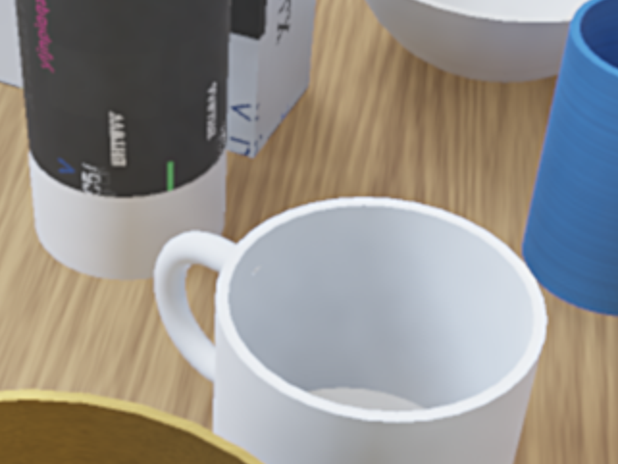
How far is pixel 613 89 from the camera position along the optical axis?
0.467m

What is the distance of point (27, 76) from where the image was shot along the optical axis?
0.481 m

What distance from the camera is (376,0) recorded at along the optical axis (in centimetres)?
60.3

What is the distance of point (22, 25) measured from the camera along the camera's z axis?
470 mm

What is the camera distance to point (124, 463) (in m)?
0.355

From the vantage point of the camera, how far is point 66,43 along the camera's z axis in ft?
1.494
